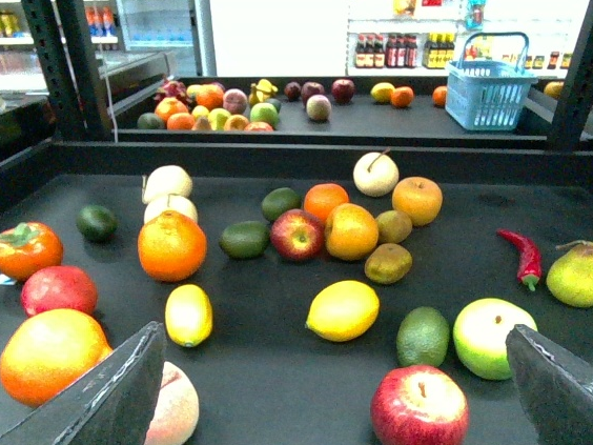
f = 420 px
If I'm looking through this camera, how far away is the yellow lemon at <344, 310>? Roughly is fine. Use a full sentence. Looking through the camera, the yellow lemon at <344, 310> is about 499 mm away.
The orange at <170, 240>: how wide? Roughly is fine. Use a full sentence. To grasp the orange at <170, 240>, the gripper must open about 98 mm.
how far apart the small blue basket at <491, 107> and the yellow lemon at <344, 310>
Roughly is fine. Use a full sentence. The distance of the small blue basket at <491, 107> from the yellow lemon at <344, 310> is about 977 mm.
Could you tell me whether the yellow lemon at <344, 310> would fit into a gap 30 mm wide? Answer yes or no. No
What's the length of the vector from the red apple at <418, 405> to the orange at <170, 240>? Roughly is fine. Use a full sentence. Taking depth into account, the red apple at <418, 405> and the orange at <170, 240> are 389 mm apart.
